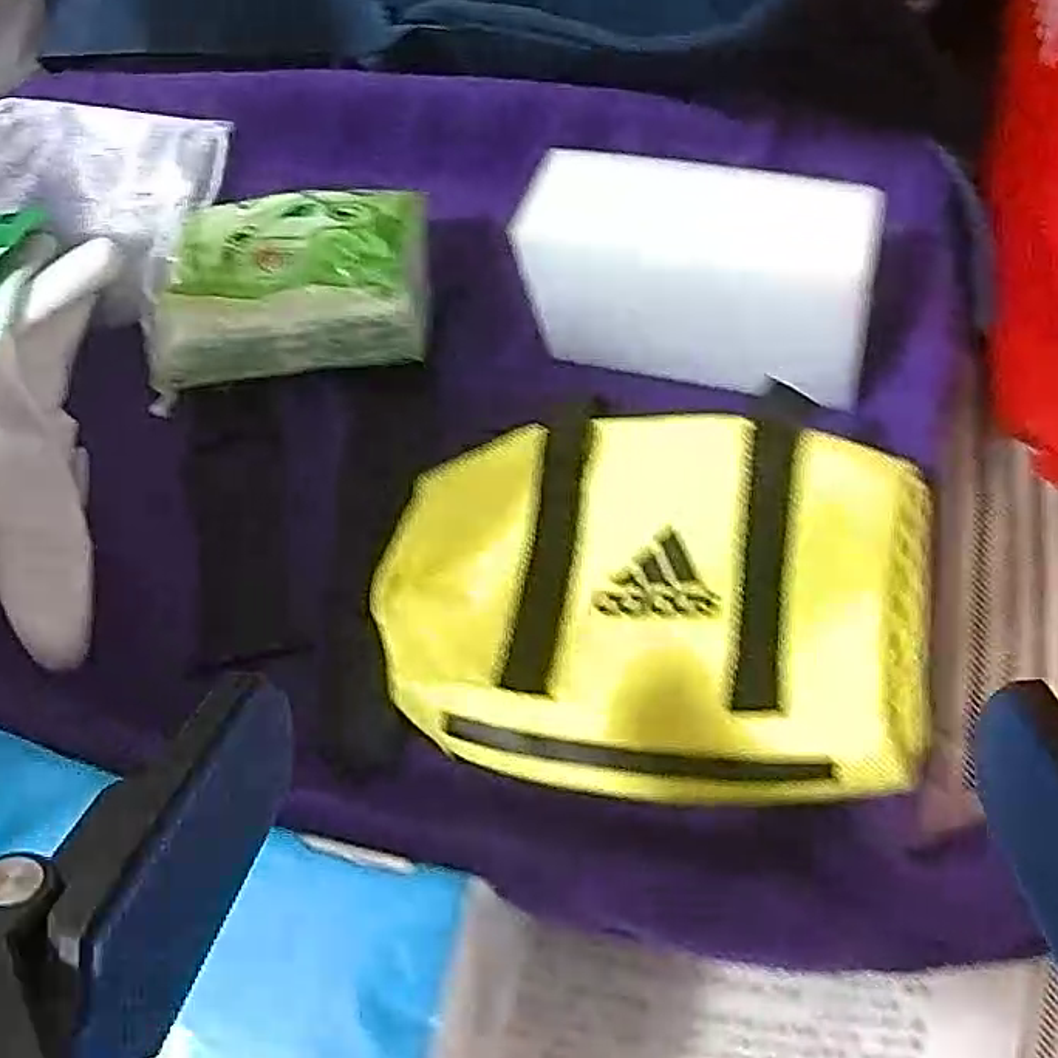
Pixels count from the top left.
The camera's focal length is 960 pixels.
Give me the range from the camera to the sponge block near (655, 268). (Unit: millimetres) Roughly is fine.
209

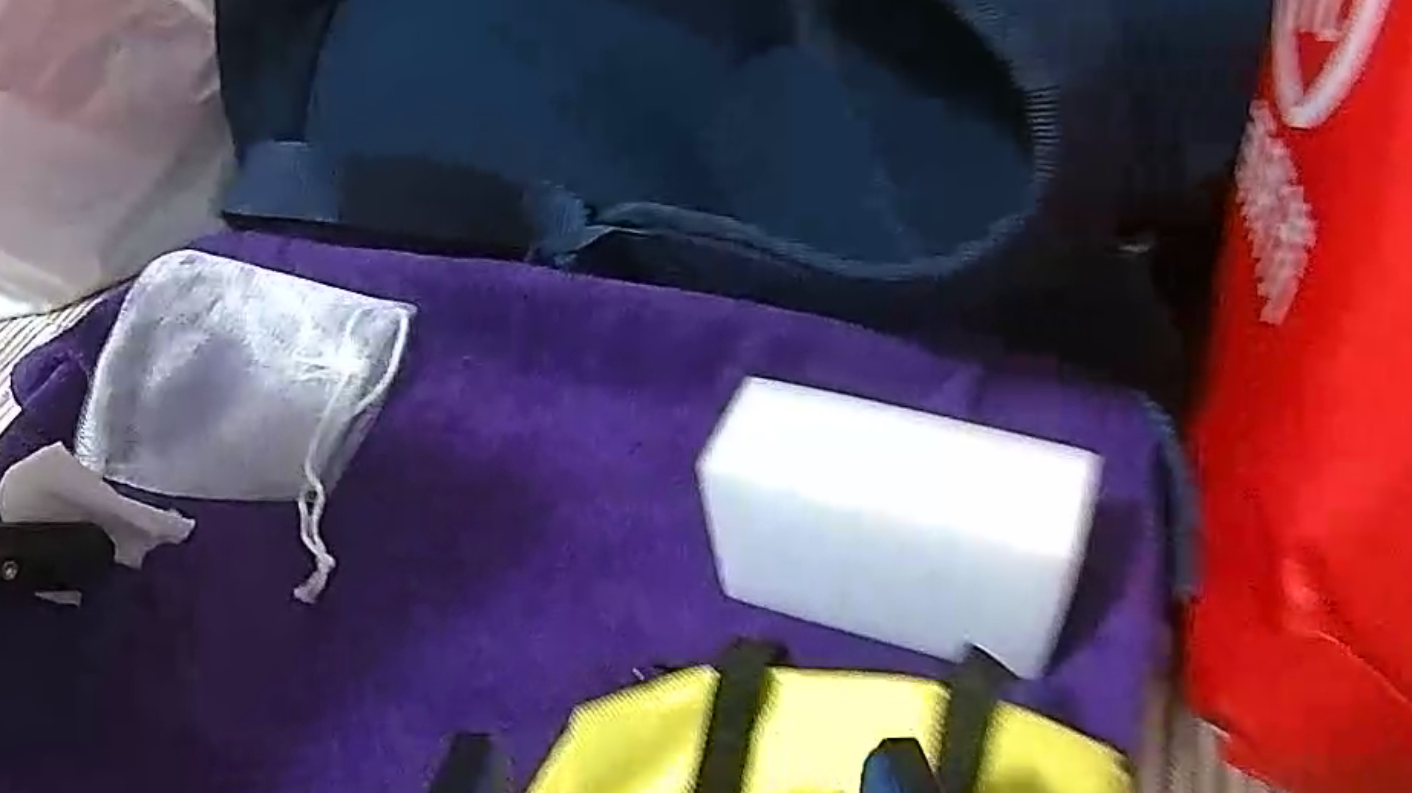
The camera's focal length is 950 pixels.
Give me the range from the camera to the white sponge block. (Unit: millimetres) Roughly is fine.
191

